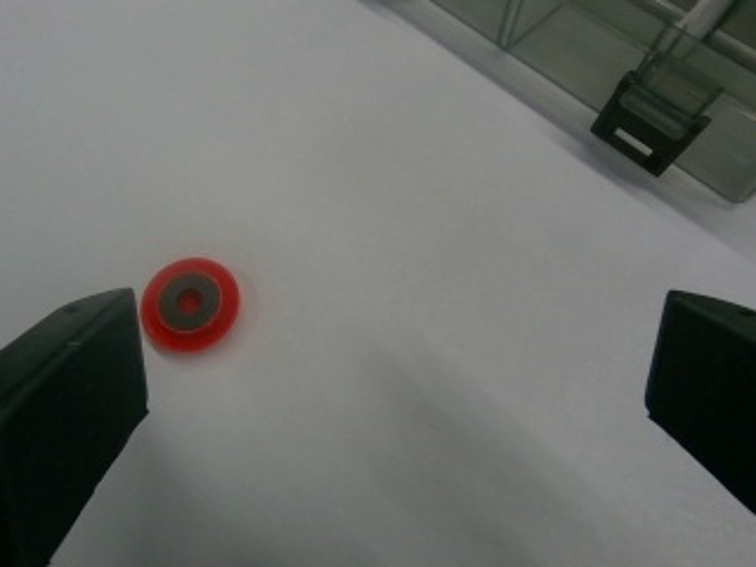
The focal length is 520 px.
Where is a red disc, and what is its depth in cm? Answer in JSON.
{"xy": [190, 303], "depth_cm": 15.1}
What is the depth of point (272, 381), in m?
0.148
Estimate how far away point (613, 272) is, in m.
0.157
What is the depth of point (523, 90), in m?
0.184
